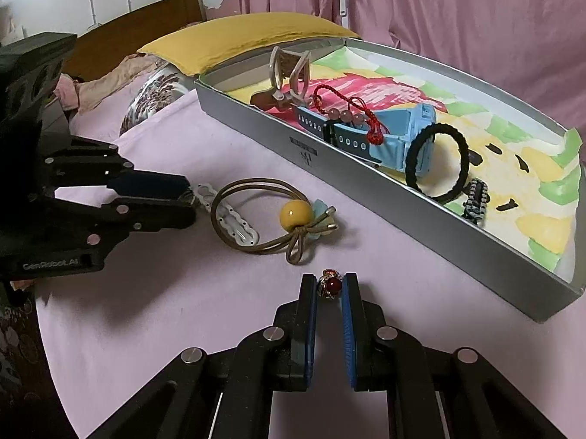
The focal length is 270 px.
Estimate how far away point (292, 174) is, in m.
0.182
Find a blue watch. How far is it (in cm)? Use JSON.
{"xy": [388, 139], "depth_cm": 15.3}
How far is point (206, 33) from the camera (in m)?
0.520
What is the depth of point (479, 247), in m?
0.112
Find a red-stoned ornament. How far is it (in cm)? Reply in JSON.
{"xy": [329, 285], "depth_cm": 12.1}
